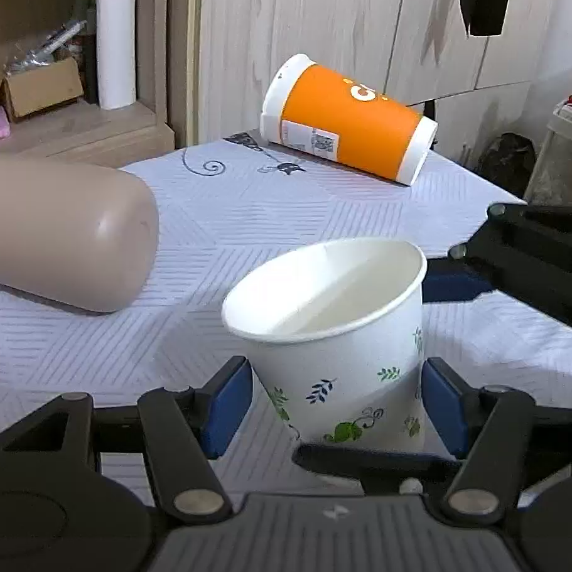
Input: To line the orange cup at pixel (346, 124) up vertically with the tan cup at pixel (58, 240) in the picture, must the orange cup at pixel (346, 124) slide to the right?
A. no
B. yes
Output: A
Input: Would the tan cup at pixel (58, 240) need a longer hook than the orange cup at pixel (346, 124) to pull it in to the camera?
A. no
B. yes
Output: A
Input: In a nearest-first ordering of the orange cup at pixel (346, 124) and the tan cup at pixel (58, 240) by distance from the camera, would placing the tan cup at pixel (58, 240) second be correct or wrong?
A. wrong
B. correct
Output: A
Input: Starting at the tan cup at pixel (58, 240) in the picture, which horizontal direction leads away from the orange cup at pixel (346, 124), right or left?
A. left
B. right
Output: A
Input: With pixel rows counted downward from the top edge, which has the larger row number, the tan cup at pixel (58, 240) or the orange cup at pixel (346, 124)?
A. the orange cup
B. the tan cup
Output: B
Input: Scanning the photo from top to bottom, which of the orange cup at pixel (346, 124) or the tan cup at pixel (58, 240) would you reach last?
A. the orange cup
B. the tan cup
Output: B
